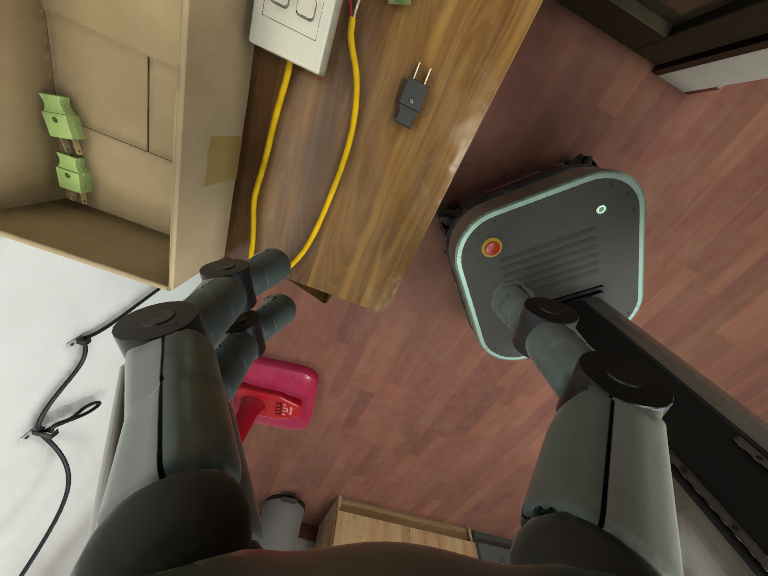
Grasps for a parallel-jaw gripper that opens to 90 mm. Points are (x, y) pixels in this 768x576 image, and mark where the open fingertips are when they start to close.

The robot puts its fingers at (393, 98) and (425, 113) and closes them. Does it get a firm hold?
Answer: Yes

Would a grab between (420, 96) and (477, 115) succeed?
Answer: No

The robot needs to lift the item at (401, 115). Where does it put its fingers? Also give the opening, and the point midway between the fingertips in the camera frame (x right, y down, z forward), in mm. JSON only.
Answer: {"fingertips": [[390, 95], [428, 114]], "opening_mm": 46, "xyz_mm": [29, -203, 306]}

